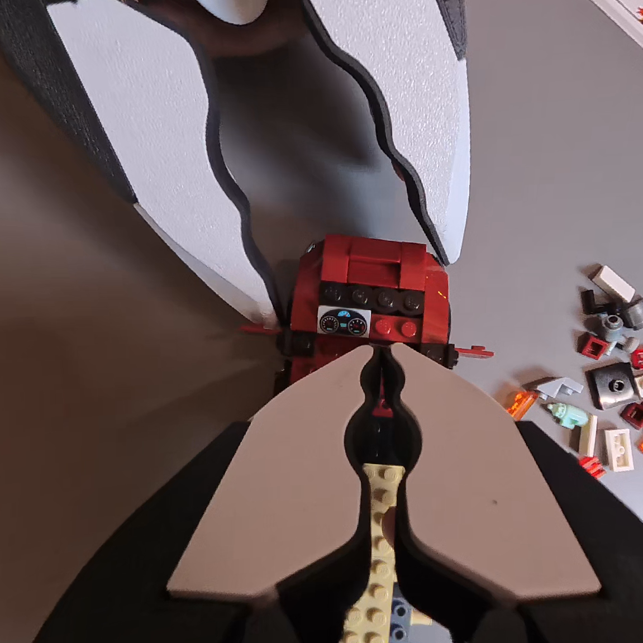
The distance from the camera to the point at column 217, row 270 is 0.138 meters.
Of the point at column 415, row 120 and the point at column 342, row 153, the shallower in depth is the point at column 415, row 120.
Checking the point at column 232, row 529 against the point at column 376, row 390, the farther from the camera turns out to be the point at column 376, row 390.
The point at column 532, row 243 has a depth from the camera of 0.177 meters.
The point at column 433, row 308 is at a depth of 0.141 meters.
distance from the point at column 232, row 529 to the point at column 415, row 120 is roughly 0.108 meters
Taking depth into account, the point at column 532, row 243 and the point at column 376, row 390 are 0.105 meters apart.
